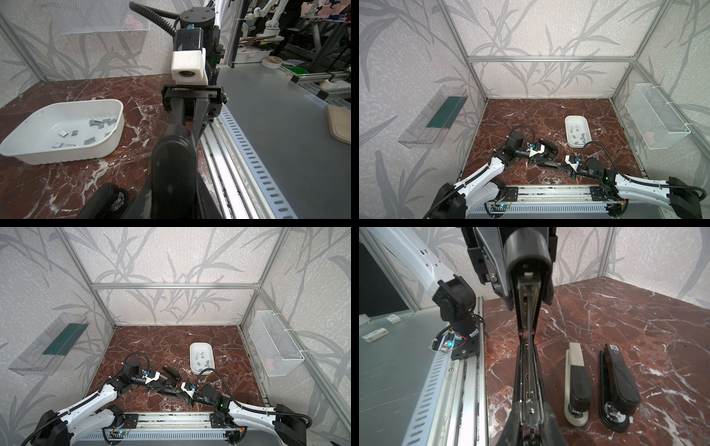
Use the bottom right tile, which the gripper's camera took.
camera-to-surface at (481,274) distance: 15.4cm
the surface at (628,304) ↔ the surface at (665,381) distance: 31.3cm
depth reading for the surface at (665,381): 23.6cm
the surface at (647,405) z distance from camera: 20.9cm
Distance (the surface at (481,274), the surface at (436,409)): 24.3cm
